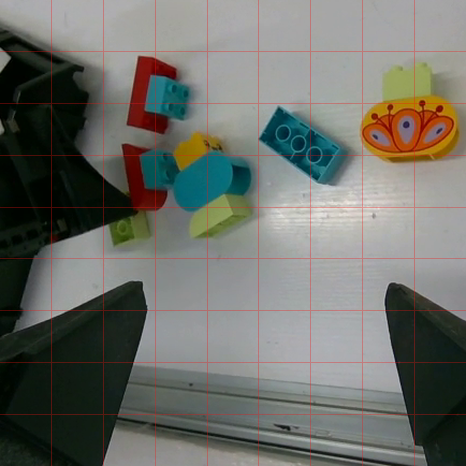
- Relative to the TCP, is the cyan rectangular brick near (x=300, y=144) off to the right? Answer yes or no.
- yes
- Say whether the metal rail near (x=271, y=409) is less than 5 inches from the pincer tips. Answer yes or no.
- no
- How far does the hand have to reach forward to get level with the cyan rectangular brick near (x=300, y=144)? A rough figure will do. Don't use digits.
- eight inches
